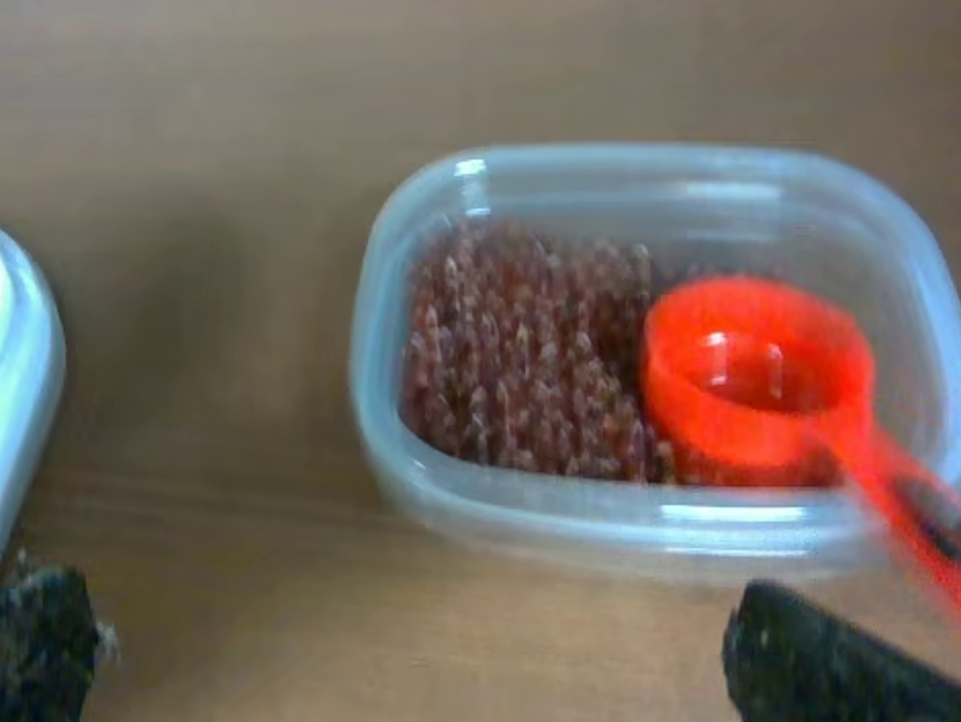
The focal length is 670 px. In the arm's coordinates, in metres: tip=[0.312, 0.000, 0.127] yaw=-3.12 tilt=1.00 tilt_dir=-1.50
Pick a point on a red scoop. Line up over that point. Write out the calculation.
Red scoop: at (763, 379)
Where the gripper would land: (455, 710)
Error right in the image ≈ 0.099 m
Error up in the image ≈ 0.087 m
Image right, in the arm's axes = (cos(yaw), sin(yaw)) = (cos(-3.12), sin(-3.12)) = (-1.000, -0.022)
Image up, in the arm's axes = (-sin(yaw), cos(yaw)) = (0.022, -1.000)
Move = error right × image right + error up × image up = 0.099 × (-1.000, -0.022) + 0.087 × (0.022, -1.000) = (-0.097, -0.089) m
Goal = tip + move = (0.312, 0.000) + (-0.097, -0.089) = (0.215, -0.089) m
Distance to move = √((-0.097)² + (-0.089)²) = 0.132 m
Lined up already (within 0.02 m)? 0.132 ≥ 0.02, so no
